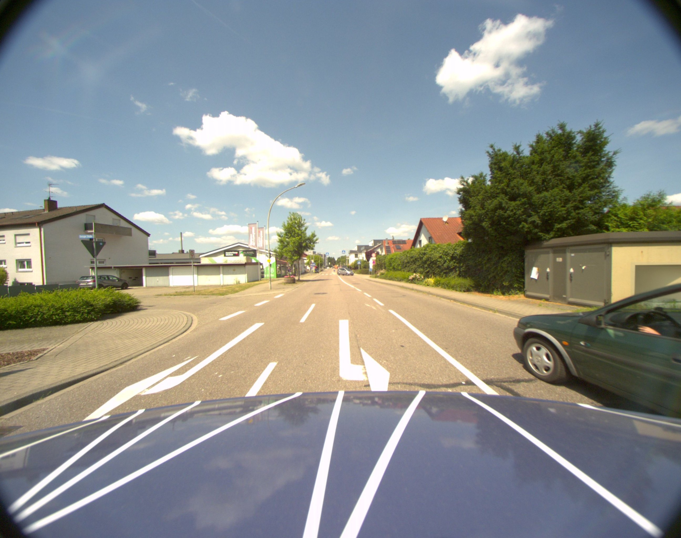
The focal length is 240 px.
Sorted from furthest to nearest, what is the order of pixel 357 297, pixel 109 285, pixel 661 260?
pixel 109 285 > pixel 357 297 > pixel 661 260

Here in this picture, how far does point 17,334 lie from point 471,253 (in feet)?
57.5

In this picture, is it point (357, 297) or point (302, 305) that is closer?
point (302, 305)

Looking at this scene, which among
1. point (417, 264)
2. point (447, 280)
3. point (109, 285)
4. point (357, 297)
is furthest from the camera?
point (109, 285)

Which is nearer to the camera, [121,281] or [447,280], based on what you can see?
[447,280]

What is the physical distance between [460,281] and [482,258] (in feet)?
7.70

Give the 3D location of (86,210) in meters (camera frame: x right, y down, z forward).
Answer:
(-31.05, -7.47, 29.08)

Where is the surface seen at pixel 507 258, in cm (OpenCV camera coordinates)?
(714, -57, 1032)

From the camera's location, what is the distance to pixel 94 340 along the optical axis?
6.12m

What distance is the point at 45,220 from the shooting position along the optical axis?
85.5ft

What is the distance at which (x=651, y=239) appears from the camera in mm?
6602

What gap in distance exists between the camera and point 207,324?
309 inches

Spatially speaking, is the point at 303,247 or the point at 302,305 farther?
the point at 303,247

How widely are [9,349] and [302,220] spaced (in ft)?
80.1

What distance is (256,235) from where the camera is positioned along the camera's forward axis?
92.9 feet

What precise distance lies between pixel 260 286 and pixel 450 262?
1555 cm

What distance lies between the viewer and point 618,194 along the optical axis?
856cm

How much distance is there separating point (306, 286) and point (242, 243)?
24.1m

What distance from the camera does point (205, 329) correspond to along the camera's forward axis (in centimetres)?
708

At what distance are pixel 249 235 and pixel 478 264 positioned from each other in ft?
80.6

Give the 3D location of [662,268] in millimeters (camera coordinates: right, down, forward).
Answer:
(8953, -79, 6681)

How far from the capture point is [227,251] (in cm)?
4054

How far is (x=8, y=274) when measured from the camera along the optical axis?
25.5 meters
